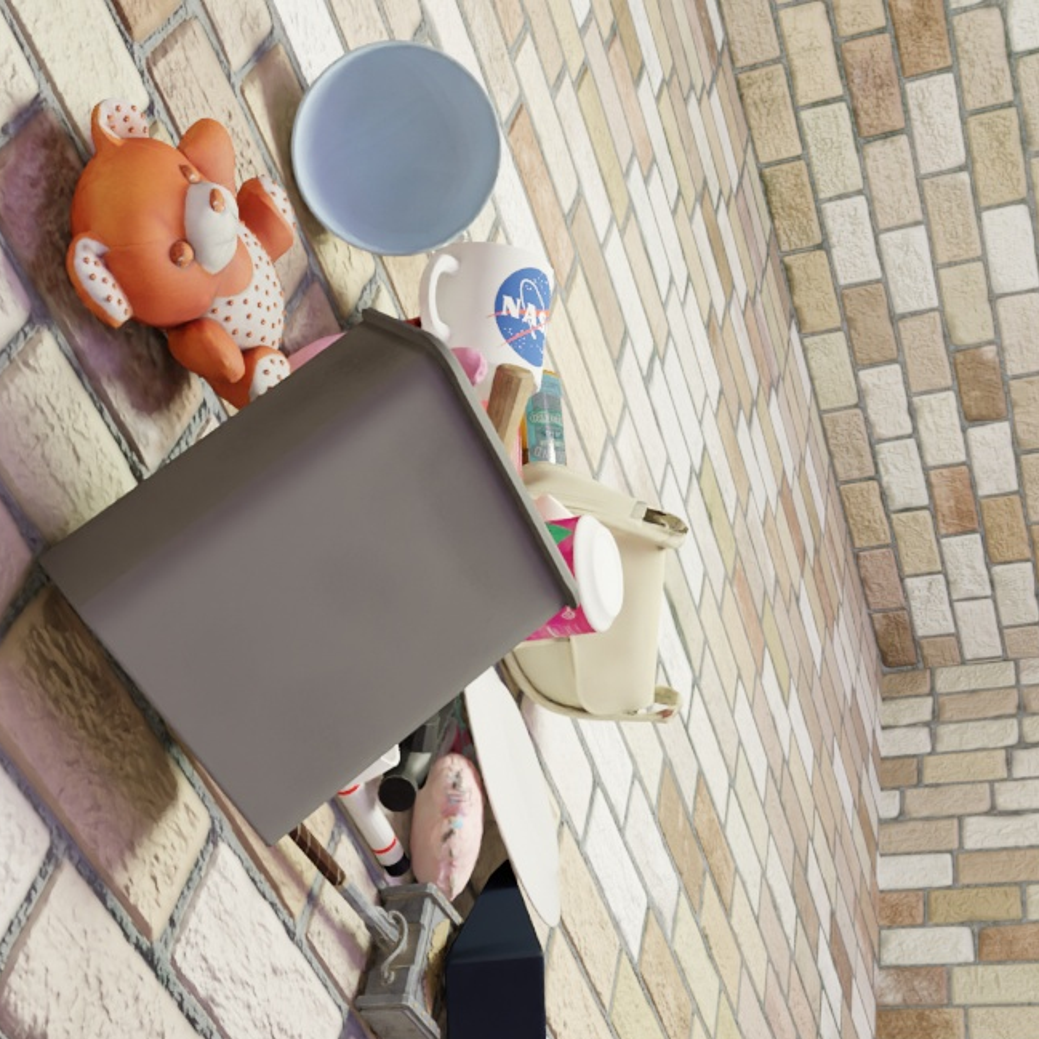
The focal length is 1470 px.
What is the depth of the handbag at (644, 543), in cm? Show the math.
Endpoints: (588, 477), (588, 718)
Actual size ≈ 21.0 cm
Apparent size = 718 − 477 = 241 px
Depth = focal length × actual size ÷ apparent size = 1470 × 21.0 ÷ 241 = 128.1 cm
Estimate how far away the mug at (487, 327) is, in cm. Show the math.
Endpoints: (485, 241), (485, 398)
Actual size ≈ 11.4 cm
Apparent size = 398 − 241 = 157 px
Depth = focal length × actual size ÷ apparent size = 1470 × 11.4 ÷ 157 = 106.7 cm
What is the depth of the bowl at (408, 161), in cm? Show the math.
Endpoints: (396, 42), (396, 255)
Actual size ≈ 15.7 cm
Apparent size = 255 − 42 = 213 px
Depth = focal length × actual size ÷ apparent size = 1470 × 15.7 ÷ 213 = 108.4 cm
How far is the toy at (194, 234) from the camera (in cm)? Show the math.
Endpoints: (214, 118), (214, 391)
Actual size ≈ 15.5 cm
Apparent size = 391 − 118 = 273 px
Depth = focal length × actual size ÷ apparent size = 1470 × 15.5 ÷ 273 = 83.5 cm
